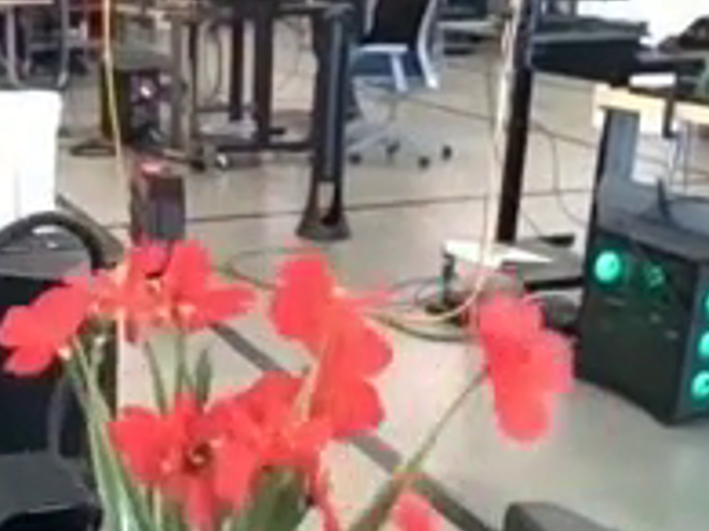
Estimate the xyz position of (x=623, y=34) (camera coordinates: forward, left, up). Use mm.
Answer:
(4089, -812, 721)

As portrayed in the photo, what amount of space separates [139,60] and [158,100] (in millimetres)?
242

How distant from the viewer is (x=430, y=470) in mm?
3069

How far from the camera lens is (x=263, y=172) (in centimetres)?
591.2

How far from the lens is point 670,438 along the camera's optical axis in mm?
3378

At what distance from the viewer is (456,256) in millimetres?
4451

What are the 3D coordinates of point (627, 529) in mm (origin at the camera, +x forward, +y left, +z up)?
(2855, -603, -609)

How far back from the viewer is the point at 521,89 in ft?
13.678

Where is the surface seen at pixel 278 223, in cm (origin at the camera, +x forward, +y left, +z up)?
(510.8, 34.5, 17.6)

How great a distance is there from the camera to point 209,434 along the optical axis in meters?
0.316

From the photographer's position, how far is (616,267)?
3653 mm

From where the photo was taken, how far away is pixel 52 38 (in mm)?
5411

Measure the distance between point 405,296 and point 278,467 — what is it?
3.933 m

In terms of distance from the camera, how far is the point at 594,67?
407.6 cm
